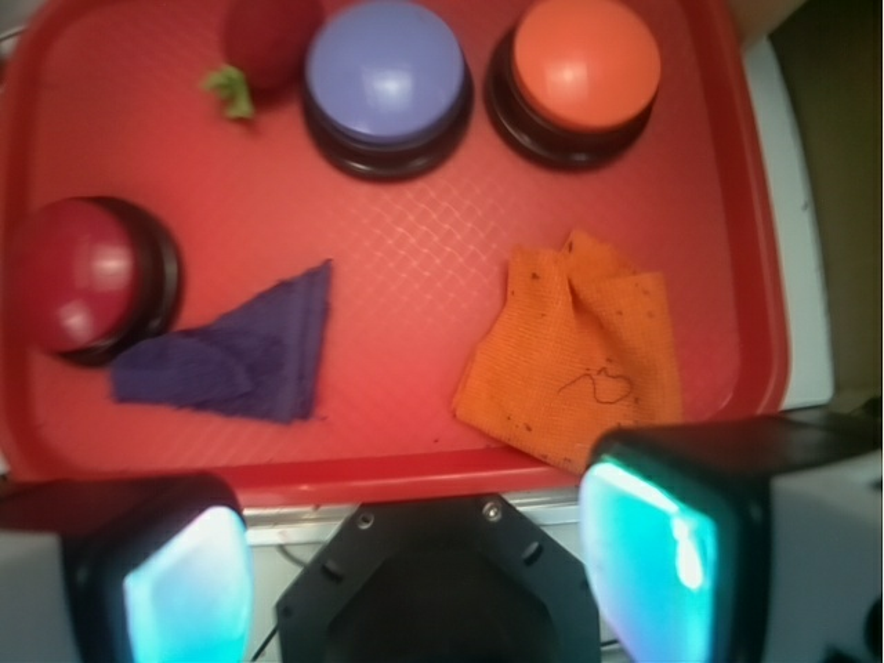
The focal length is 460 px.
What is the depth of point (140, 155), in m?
0.233
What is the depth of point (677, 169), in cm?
23.4
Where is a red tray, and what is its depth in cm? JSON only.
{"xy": [108, 116], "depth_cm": 23.4}
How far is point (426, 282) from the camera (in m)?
0.230
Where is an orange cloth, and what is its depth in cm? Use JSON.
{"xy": [572, 365], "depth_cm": 20.3}
